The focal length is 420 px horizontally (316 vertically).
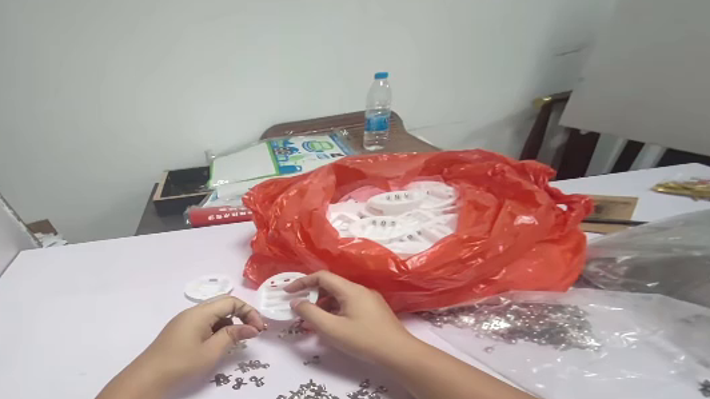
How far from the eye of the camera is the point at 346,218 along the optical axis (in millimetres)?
612

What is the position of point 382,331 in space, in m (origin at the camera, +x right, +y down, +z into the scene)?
(0.028, 0.140, 0.342)

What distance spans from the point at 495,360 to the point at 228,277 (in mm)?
344

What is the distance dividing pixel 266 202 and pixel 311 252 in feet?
0.58

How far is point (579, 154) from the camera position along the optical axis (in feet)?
5.67

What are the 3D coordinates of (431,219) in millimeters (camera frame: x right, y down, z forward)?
(91, 36, 576)

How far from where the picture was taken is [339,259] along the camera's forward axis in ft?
1.36

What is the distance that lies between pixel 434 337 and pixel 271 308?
17.7 cm

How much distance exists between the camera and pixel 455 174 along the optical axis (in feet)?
2.46

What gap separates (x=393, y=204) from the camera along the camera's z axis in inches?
24.09

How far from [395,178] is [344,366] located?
15.22 inches

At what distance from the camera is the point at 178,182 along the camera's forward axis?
4.157 feet

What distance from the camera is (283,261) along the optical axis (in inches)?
20.10

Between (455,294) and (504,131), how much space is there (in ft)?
4.08

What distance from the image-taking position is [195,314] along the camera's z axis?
32.5cm

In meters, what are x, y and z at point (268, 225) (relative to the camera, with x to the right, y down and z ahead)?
(-0.105, 0.037, 0.540)

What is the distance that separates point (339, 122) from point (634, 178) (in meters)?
0.90

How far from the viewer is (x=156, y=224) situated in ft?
3.41
